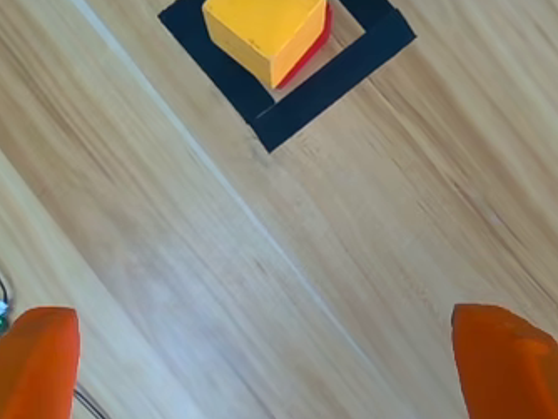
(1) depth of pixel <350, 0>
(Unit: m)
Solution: 0.380 m
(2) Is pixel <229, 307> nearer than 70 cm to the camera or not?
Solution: yes
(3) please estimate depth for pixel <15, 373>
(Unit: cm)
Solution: 10.3 cm
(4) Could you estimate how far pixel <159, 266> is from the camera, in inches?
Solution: 14.4 in
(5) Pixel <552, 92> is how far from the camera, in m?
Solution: 0.370 m
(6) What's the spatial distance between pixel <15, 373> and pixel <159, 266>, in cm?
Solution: 26.5 cm
